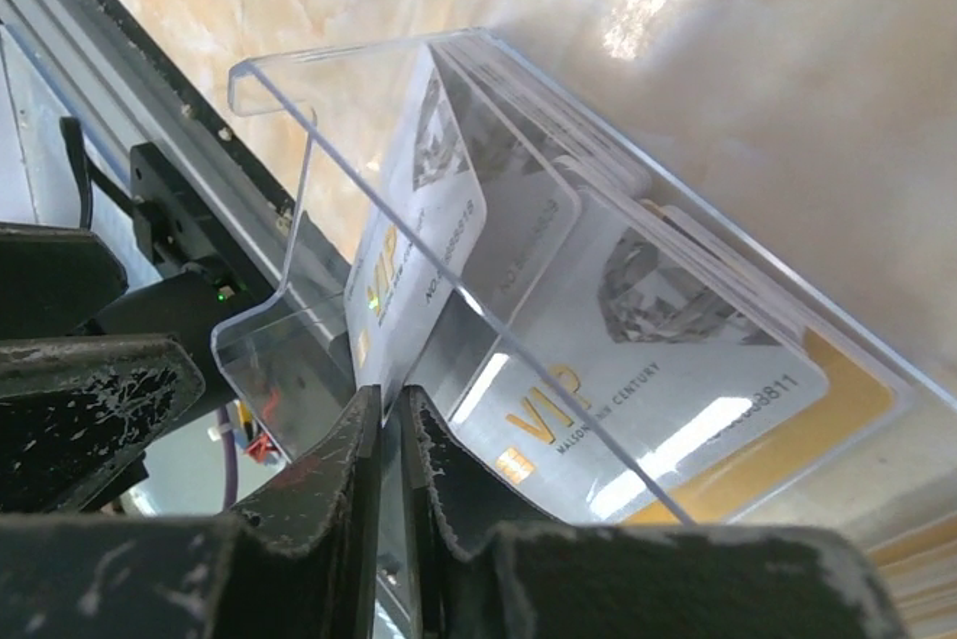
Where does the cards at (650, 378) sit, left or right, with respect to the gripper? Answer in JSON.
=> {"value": "right"}
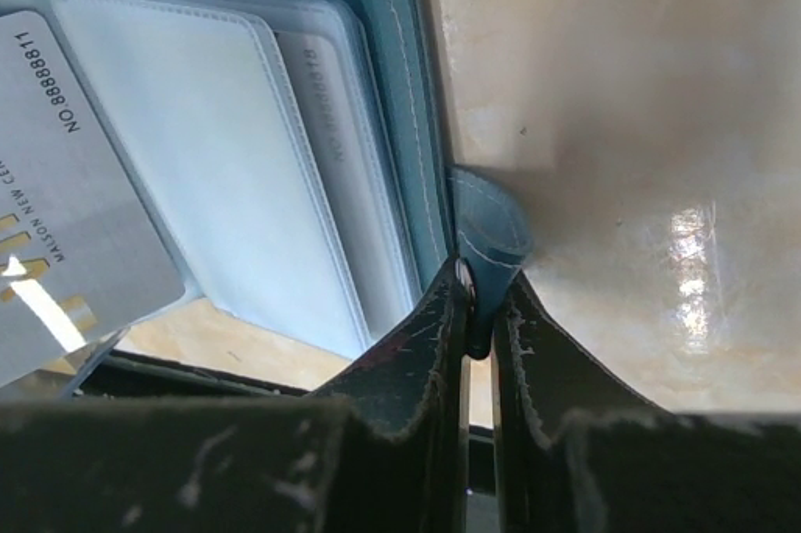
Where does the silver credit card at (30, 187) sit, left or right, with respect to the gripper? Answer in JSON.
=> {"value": "left"}
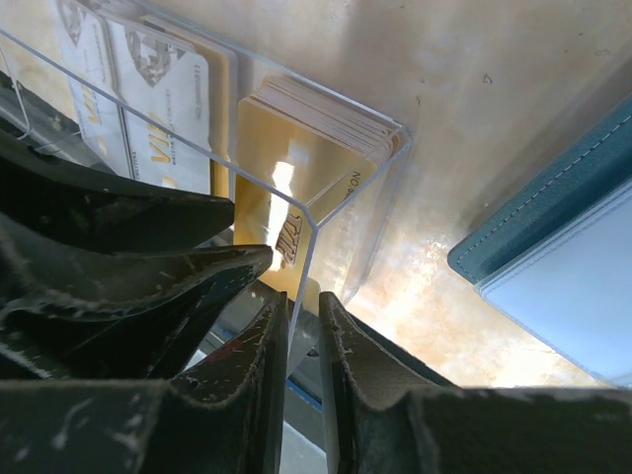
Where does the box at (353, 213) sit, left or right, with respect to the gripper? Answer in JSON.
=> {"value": "right"}
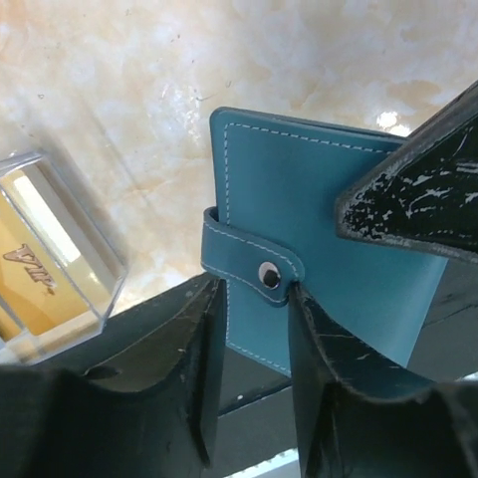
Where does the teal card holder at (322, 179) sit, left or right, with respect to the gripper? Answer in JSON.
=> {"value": "right"}
